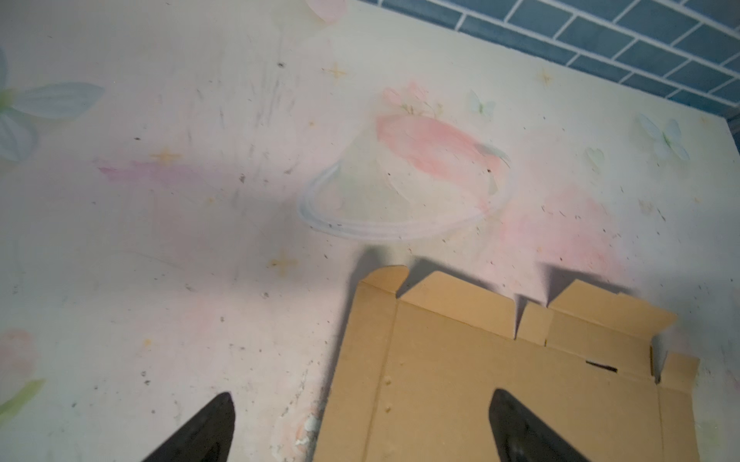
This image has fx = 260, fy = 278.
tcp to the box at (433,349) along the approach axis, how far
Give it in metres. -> Looks like 0.124 metres.
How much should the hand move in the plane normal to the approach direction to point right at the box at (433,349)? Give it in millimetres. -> In the tool frame, pointing the fingers straight at the box at (433,349) calls for a shift of 73 millimetres to the right and 104 millimetres down.
